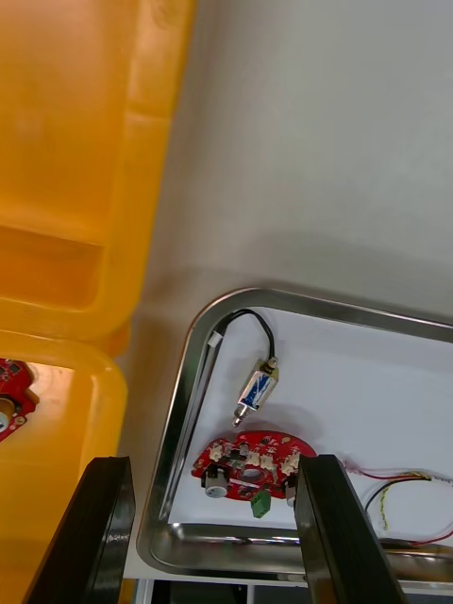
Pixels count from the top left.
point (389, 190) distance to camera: 21cm
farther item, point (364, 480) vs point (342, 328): point (364, 480)
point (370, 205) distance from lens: 21cm
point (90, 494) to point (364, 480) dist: 29cm
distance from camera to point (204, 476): 28cm
